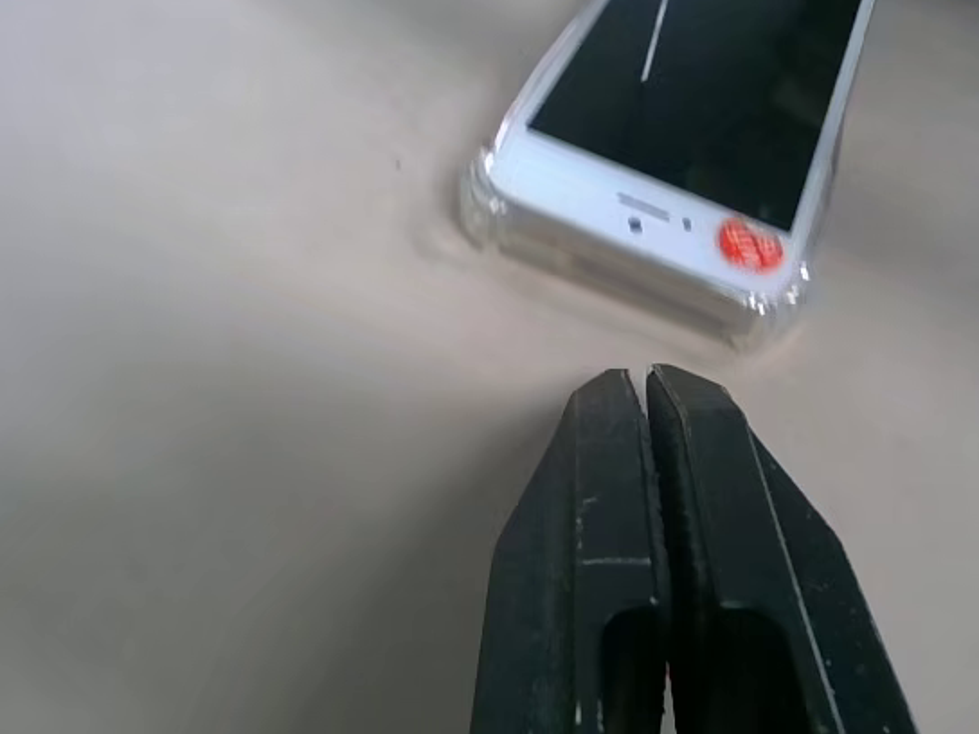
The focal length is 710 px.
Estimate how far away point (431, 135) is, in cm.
12.7
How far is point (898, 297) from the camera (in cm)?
12.9
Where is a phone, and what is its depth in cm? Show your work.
Location: (657, 164)
Edge pixels: (555, 43), (835, 152)
Size in the image = √((835 − 555)² + (152 − 43)²) = 300 px
Real size ≈ 5.5 cm
Depth = focal length × real size ÷ size in the image = 710 × 5.5 ÷ 300 = 13.0 cm
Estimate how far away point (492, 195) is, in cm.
11.1
